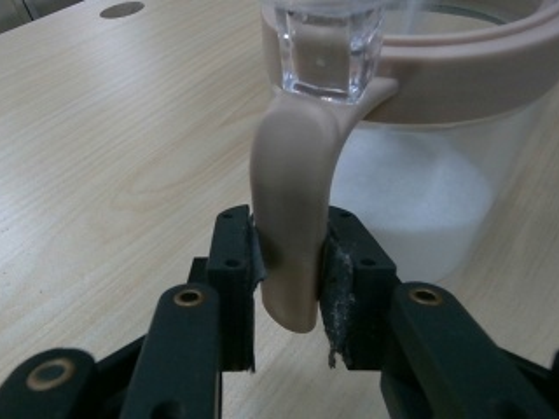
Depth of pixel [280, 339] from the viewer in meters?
about 0.134 m

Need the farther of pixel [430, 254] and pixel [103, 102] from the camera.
pixel [103, 102]

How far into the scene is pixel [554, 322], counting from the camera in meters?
about 0.134 m

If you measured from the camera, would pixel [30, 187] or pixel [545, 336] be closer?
pixel [545, 336]

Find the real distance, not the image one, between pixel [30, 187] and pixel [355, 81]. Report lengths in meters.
about 0.203 m

